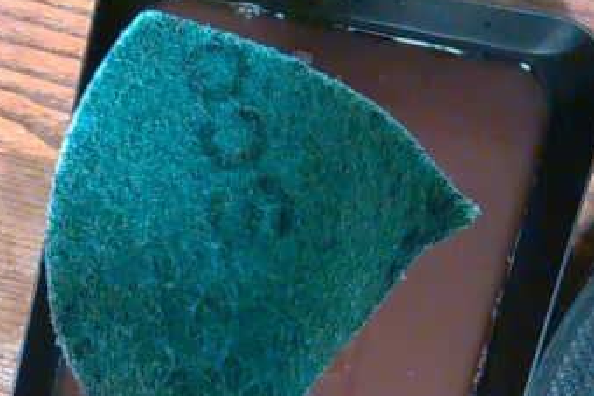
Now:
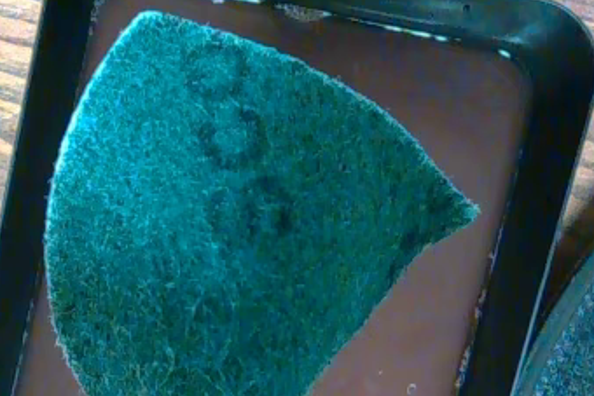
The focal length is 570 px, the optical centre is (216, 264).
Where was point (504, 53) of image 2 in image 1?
[524, 66]
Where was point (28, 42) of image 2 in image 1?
[74, 54]
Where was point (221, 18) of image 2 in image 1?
[249, 30]
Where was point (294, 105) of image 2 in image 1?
moved
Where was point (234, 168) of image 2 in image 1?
moved
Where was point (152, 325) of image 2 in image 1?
moved
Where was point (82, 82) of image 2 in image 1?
hidden
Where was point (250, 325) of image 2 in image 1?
moved
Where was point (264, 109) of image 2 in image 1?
moved
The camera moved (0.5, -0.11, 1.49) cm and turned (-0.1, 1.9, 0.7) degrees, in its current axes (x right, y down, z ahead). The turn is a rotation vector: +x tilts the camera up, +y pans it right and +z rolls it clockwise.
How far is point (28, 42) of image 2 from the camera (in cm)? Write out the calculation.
In image 1: (74, 54)
Lens distortion: small
Corrected for the turn = (74, 54) rotated by (0.1, -1.9, -0.7) degrees = (51, 53)
Shift in x = 51 - 28 = 23 px
Pixels from centre = 51 - 216 = -165 px
Depth = (focal length * move right - pixels from centre * move ahead) / shift = (570 * 0.5 - (-165) * 1.49) / 23 = (285 - (-245.85)) / 23 = 530.85 / 23 = 23.1 cm
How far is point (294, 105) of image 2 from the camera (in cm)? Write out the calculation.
In image 1: it moved, so can't triangulate
Estimated depth ~ 7.8 cm
